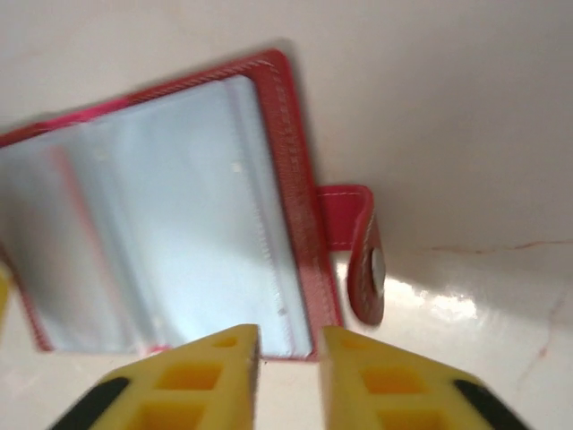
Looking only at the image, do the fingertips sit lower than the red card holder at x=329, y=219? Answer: Yes.
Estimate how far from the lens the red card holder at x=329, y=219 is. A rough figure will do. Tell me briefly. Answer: The red card holder at x=329, y=219 sits about 4 inches away.
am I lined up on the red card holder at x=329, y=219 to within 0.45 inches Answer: no
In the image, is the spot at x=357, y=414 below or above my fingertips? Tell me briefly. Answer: The spot at x=357, y=414 appears below the fingertips in the image.
